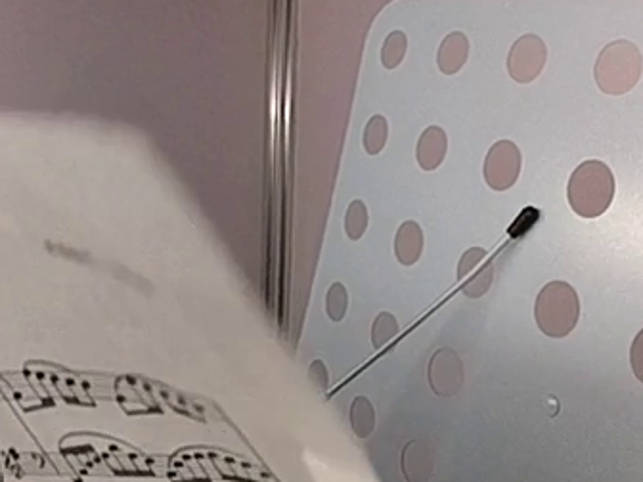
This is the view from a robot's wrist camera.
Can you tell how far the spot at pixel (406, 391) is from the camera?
approx. 27.7 centimeters
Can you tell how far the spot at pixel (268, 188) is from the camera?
approx. 95.5 centimeters
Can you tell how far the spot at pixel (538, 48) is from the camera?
approx. 23.3 centimeters
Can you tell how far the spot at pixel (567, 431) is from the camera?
approx. 20.6 centimeters
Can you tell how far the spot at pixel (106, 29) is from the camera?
approx. 74.3 centimeters
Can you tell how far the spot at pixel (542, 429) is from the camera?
approx. 21.4 centimeters
